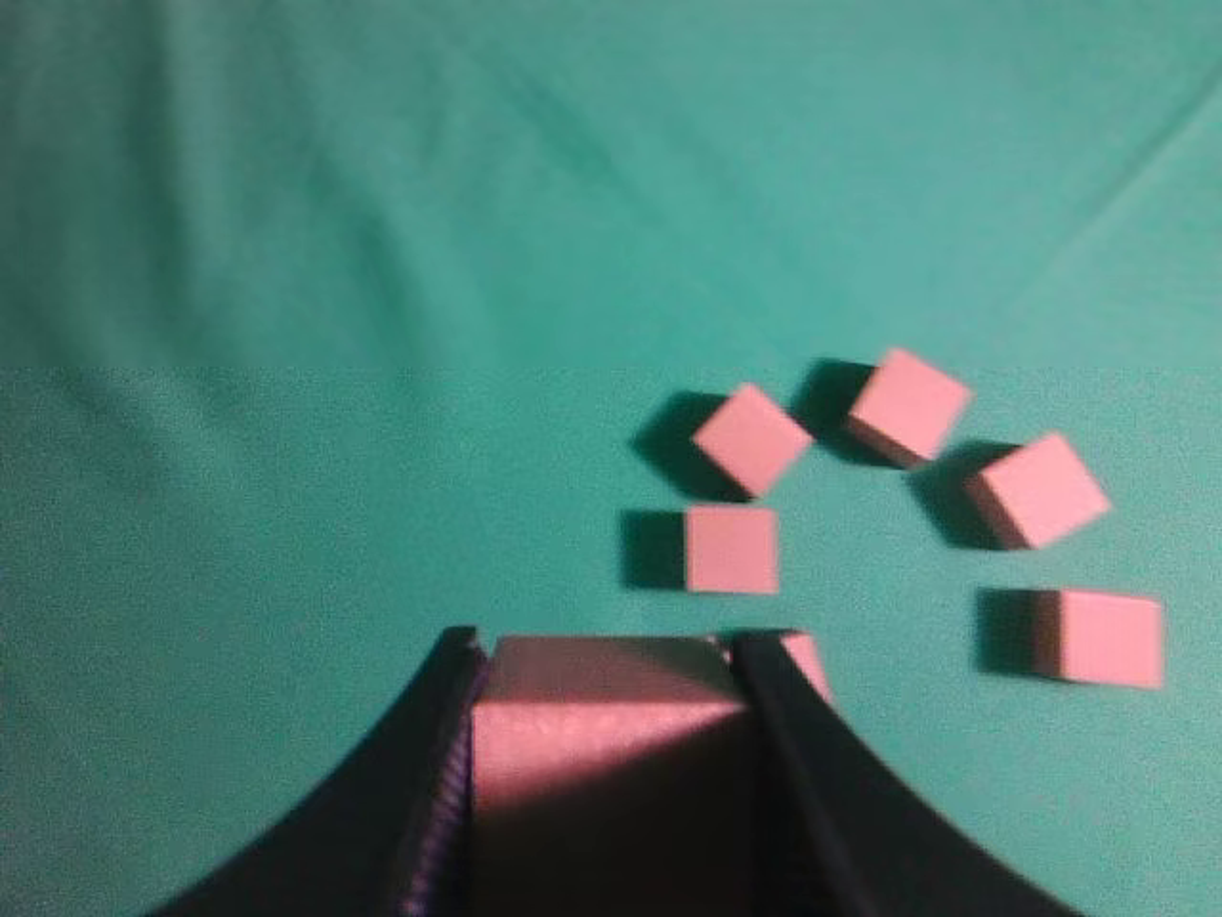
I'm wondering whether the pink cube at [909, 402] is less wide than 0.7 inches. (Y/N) N
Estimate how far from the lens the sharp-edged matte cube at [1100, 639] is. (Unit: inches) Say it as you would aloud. thirteen inches
